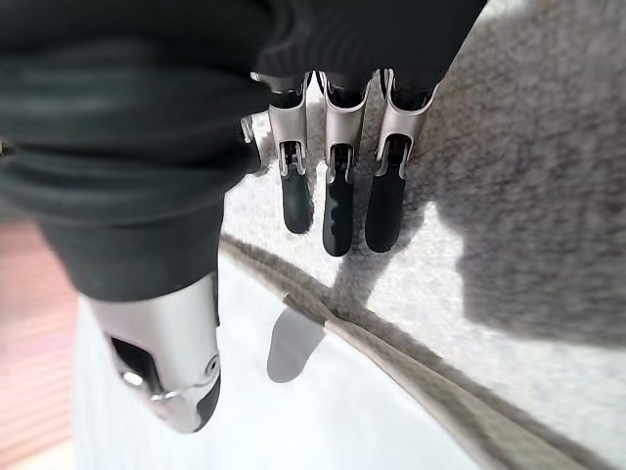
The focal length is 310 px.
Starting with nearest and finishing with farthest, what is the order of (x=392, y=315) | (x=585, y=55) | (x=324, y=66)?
(x=324, y=66) < (x=585, y=55) < (x=392, y=315)

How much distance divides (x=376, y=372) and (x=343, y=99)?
0.345 ft

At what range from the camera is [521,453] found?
100mm

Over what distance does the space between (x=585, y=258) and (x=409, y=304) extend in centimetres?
6.0

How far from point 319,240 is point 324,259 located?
1.1cm

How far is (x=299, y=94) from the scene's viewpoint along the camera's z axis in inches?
4.67

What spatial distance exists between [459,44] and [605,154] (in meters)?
0.07

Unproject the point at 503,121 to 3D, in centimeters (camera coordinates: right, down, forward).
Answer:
(7.1, -4.5, 10.9)

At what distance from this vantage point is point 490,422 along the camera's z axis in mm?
110

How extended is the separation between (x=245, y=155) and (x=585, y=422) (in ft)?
0.44

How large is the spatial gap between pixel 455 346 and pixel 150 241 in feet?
0.39

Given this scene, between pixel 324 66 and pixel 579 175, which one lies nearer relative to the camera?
pixel 324 66

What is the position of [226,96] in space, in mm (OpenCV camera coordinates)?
(-12, -25, 51)

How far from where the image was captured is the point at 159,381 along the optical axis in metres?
0.07

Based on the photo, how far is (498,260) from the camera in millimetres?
113

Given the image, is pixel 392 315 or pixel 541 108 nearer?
pixel 541 108

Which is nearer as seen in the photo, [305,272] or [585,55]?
[585,55]

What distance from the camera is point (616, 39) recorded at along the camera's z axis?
0.09m

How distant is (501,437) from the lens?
0.11 m

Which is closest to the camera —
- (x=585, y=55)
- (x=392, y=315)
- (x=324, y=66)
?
(x=324, y=66)

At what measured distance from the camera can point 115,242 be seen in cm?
5.5

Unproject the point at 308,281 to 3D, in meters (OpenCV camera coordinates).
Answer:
(0.006, 0.017, 0.172)

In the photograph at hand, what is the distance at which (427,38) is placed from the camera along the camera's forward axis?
0.06 metres
